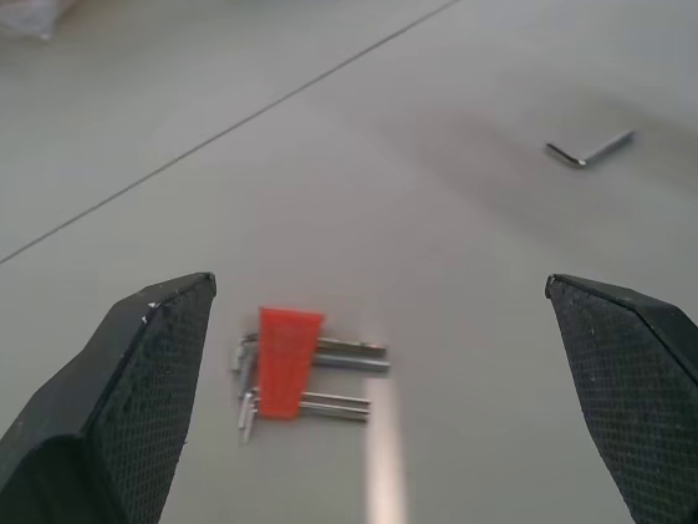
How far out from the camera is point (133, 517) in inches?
2.51

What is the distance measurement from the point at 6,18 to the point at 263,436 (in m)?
0.35

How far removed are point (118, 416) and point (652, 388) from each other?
0.07 meters

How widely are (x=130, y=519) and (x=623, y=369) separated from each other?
7.5 centimetres

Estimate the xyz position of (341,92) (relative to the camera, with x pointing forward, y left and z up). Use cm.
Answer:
(34.2, 0.5, 11.8)

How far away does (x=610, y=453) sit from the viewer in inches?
3.25

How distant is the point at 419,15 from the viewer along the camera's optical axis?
0.43 meters

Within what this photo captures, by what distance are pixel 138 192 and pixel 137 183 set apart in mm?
10

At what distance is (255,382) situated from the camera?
205mm

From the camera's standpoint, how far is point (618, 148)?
0.34m

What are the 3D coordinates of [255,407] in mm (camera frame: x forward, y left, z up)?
(199, 38, -59)

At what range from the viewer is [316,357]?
0.22 meters

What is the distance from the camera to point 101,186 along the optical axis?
268 mm

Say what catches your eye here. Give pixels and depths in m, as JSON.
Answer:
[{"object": "holder", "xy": [286, 345], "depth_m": 0.214}, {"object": "loose hex key", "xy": [607, 148], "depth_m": 0.333}]

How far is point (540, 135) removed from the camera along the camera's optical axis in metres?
0.34

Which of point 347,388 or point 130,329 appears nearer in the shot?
point 130,329

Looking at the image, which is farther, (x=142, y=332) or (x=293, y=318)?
(x=293, y=318)

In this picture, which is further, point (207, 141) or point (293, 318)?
point (207, 141)
